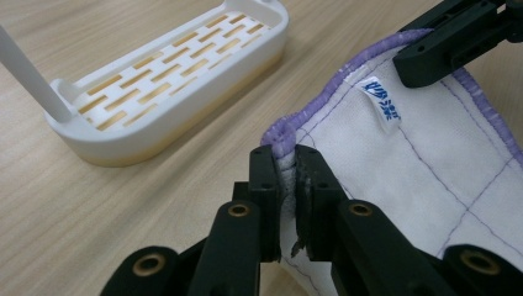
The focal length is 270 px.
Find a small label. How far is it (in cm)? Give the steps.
Pixel: (371, 86)
Edges: (366, 79), (396, 127)
Size in pixels = √((396 - 366)² + (127 - 79)²) = 57 px
Physical size ≈ 2.6 cm
Distance from the camera = focal length × physical size / size in pixels = 270 × 2.6 / 57 = 12.3 cm
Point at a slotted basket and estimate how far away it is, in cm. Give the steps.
Pixel: (119, 114)
Edges: (45, 109), (272, 63)
Size in pixels = √((272 - 45)² + (109 - 63)²) = 232 px
Physical size ≈ 13.3 cm
Distance from the camera = focal length × physical size / size in pixels = 270 × 13.3 / 232 = 15.5 cm
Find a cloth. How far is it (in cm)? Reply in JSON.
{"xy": [420, 151], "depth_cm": 12.4}
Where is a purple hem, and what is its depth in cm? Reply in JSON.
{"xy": [278, 137], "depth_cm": 11.6}
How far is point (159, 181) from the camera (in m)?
0.138
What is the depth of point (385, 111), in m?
0.113
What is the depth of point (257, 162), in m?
0.093
